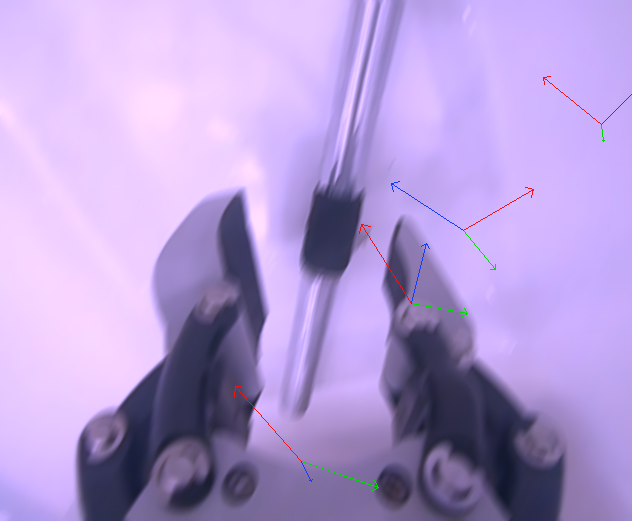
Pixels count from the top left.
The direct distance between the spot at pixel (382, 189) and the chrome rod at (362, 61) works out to 5.0 cm.
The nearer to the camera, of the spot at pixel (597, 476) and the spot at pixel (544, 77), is the spot at pixel (544, 77).
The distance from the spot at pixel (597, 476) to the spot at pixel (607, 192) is 23.0 cm.
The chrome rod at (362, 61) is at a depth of 11.2 cm.
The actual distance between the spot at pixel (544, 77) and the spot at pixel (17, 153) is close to 20.4 cm.
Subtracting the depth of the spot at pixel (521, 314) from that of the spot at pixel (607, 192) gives -3.3 cm.
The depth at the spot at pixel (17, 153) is 13.8 cm.
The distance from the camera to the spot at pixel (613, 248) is 15.9 cm.
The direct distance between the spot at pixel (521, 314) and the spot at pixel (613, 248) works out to 4.8 cm.
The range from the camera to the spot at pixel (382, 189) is 14.6 cm.
